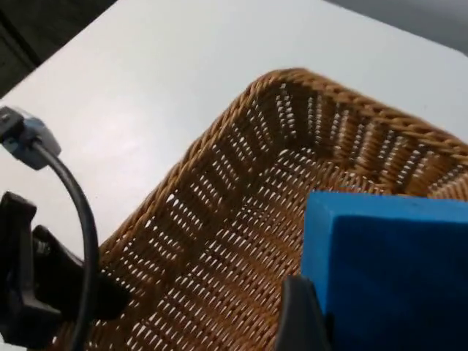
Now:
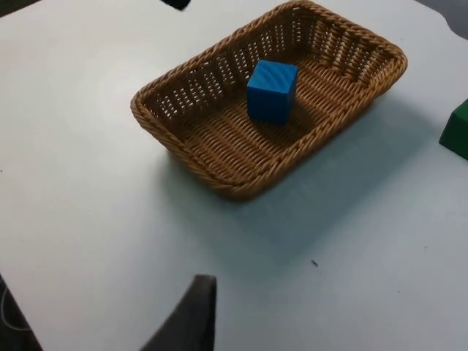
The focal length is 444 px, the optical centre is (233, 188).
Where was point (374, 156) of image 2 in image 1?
hidden
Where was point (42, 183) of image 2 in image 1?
out of view
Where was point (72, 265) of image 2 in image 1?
out of view
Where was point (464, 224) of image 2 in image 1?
out of view
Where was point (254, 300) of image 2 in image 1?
out of view
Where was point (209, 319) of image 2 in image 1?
on the gripper
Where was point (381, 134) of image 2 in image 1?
hidden
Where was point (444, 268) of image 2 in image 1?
out of view
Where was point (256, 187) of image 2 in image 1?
out of view
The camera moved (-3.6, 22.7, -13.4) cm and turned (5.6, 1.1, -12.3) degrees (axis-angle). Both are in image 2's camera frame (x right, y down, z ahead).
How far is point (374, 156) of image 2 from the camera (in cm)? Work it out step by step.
Same point in image 1: hidden, so can't triangulate
Estimated depth ≈ 53.1 cm
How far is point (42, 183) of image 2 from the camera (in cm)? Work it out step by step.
Same point in image 1: out of view, so can't triangulate
Estimated depth ≈ 52.6 cm
